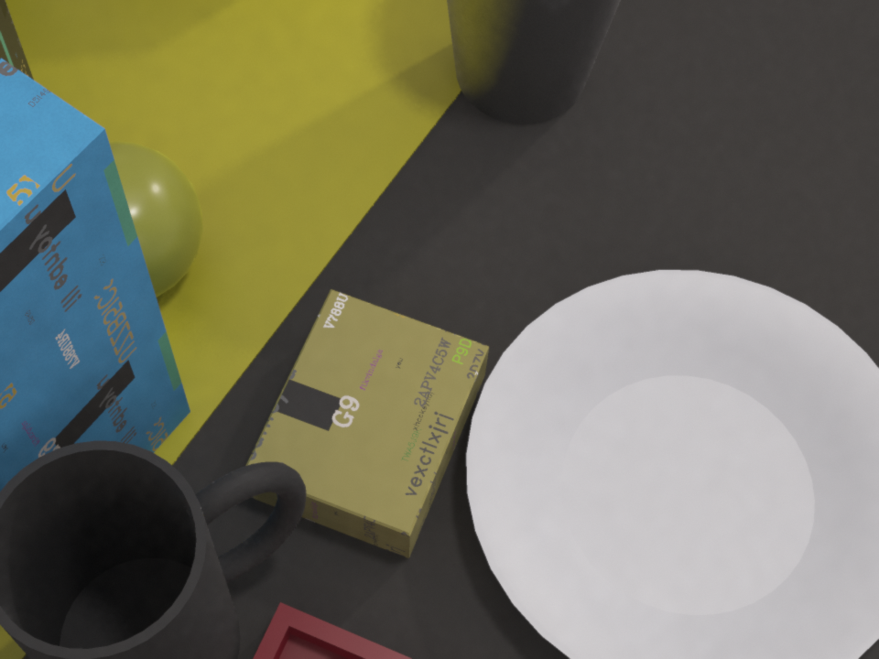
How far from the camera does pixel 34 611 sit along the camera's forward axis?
0.493 m

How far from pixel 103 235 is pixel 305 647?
181 millimetres

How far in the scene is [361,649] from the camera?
52.3 cm

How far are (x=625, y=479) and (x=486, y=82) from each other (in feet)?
0.579

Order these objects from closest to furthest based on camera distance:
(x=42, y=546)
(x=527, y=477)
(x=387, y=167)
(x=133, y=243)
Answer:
(x=133, y=243) → (x=42, y=546) → (x=527, y=477) → (x=387, y=167)

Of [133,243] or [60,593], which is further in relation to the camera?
[60,593]

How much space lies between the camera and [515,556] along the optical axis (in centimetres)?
53.6

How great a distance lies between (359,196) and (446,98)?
0.206ft

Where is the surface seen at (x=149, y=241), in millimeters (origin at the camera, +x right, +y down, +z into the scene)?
(-109, -33, 553)

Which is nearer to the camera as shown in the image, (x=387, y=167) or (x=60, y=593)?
(x=60, y=593)

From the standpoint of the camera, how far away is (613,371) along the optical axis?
583 mm

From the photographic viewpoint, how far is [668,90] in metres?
0.653

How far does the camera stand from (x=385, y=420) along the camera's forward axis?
1.797 feet

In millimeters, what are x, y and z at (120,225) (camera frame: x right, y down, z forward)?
(-95, -31, 440)

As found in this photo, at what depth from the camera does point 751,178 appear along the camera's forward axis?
634mm

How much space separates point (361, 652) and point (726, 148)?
273mm

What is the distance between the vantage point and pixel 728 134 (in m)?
0.644
